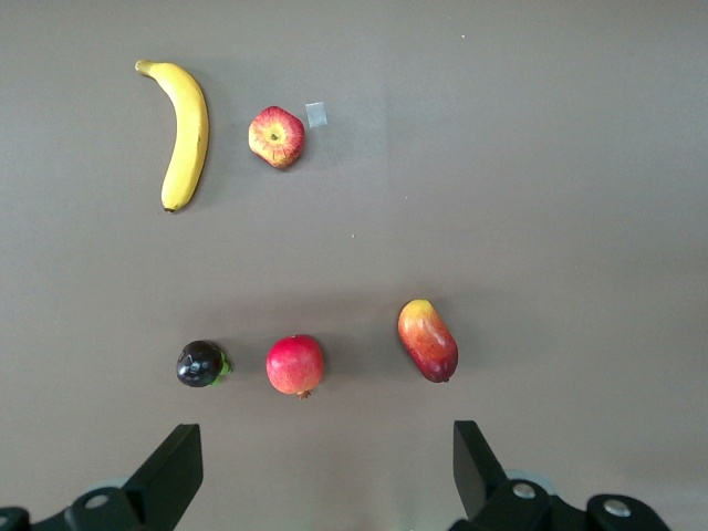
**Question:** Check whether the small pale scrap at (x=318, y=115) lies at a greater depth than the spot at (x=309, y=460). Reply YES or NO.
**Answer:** NO

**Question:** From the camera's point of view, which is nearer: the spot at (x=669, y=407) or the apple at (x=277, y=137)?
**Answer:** Comparing how far the spot at (x=669, y=407) and the apple at (x=277, y=137) are from the camera, the nearer is the apple at (x=277, y=137).

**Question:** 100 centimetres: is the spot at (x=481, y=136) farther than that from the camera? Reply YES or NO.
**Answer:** NO

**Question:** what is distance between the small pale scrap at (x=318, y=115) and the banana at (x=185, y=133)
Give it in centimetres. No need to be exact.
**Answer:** The distance of the small pale scrap at (x=318, y=115) from the banana at (x=185, y=133) is about 17 centimetres.

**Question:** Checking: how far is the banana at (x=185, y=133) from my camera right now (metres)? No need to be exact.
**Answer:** From where the picture was taken, the banana at (x=185, y=133) is about 0.53 metres away.

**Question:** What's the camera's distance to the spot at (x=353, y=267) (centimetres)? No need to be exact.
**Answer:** In camera coordinates, the spot at (x=353, y=267) has a depth of 60 centimetres.

